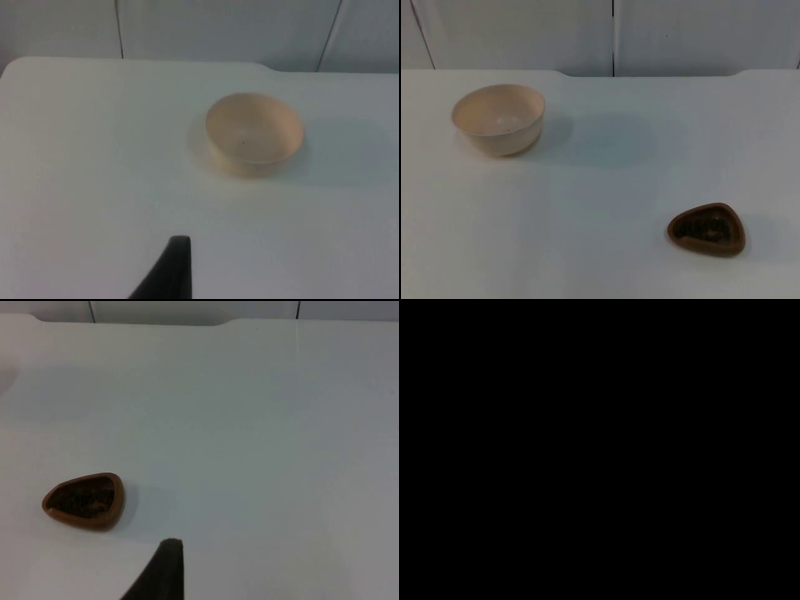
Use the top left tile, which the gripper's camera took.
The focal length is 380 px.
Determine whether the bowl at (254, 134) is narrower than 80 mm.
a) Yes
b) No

b) No

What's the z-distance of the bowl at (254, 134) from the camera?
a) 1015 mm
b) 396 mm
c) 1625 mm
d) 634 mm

d) 634 mm

